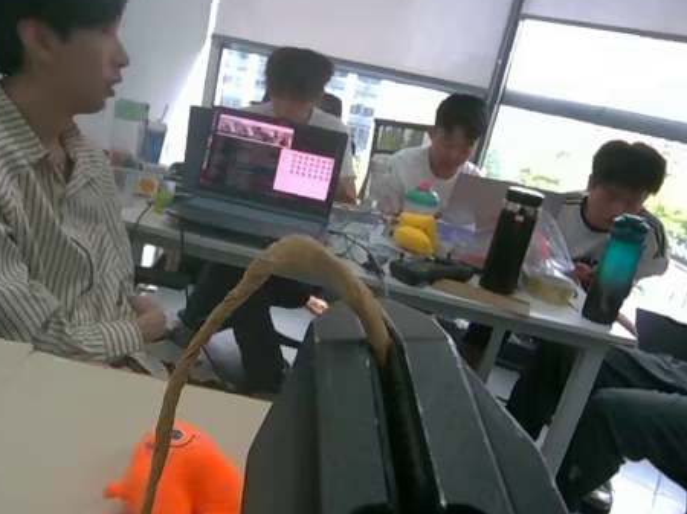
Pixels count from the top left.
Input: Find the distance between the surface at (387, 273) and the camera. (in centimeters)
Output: 125.8 cm
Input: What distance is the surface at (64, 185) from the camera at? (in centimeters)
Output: 95.2 cm
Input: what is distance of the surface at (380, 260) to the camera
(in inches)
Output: 52.0 in
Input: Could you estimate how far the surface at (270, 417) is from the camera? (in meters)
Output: 0.084 m
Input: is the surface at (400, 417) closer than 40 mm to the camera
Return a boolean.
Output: false
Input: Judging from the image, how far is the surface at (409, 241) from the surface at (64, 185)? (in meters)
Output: 0.744 m
